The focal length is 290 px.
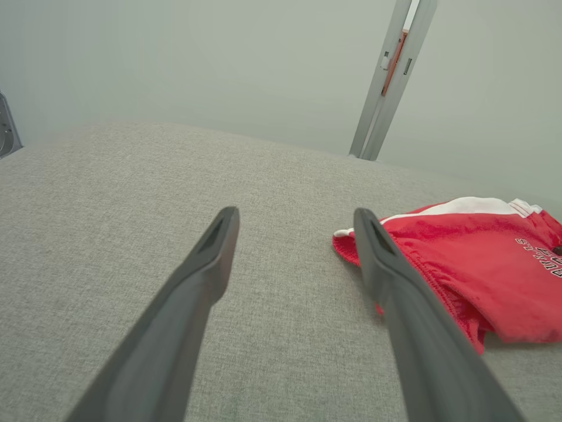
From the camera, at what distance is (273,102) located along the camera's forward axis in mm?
722

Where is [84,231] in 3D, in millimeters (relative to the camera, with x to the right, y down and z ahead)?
(-169, 18, 245)

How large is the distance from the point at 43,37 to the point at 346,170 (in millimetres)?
828

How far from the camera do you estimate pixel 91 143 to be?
37.2 cm

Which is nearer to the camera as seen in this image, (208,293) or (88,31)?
(208,293)

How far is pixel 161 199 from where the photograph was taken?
0.290 meters

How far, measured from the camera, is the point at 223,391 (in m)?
0.173

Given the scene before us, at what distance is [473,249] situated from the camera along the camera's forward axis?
0.919 feet

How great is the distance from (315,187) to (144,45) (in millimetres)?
615

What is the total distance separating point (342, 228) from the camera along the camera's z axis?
293 mm

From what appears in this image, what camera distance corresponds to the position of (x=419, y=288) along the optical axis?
0.073 metres

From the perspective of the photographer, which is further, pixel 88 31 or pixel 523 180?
pixel 523 180

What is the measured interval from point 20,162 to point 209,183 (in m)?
0.226

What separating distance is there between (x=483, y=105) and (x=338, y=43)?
38.3 cm

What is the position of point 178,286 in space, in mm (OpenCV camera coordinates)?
(-25, 19, 72)

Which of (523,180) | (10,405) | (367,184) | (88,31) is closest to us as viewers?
(10,405)

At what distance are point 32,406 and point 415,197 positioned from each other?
404mm

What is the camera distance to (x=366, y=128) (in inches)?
29.01

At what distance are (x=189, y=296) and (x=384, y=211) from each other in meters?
0.296

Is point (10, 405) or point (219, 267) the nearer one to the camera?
point (219, 267)

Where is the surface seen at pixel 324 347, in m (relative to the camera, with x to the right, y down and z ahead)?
(0.030, 0.094, 0.200)

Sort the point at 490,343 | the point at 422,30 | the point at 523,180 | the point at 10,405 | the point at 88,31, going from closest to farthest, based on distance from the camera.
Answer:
the point at 10,405 → the point at 490,343 → the point at 422,30 → the point at 88,31 → the point at 523,180

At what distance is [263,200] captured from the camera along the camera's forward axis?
1.020 feet
